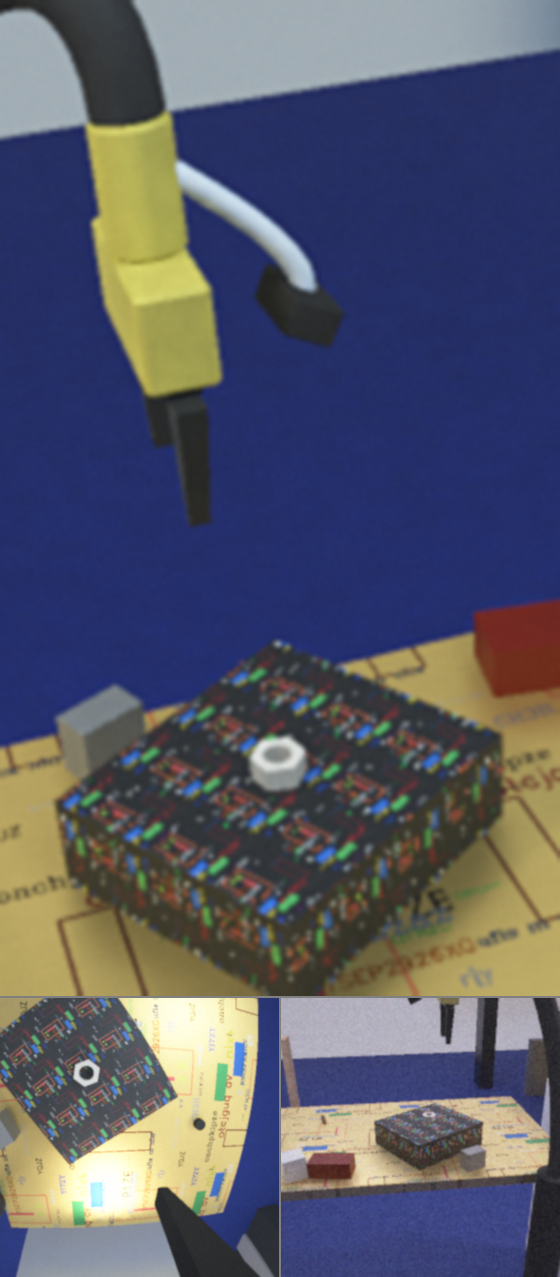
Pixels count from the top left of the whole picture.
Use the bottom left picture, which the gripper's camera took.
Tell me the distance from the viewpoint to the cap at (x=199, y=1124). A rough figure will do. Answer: The depth is 0.44 meters.
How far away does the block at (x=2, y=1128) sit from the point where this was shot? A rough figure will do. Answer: It's 0.32 meters away.
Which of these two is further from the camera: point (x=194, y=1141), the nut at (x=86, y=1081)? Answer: Point (x=194, y=1141) is the more distant one.
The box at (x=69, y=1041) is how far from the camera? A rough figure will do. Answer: 0.28 meters, roughly.
